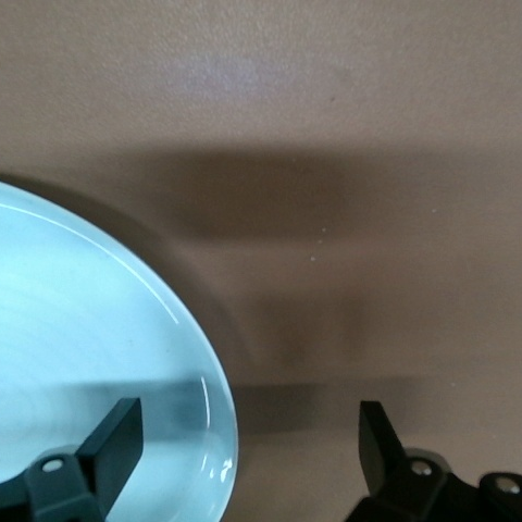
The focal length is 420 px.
[request] The pale blue plate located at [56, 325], relative to the gripper: left side or right side?
[reply] left
[request] From this vantage point, how far off is the pale blue plate? A rough figure will do. Spell it out.
[reply] fifteen centimetres
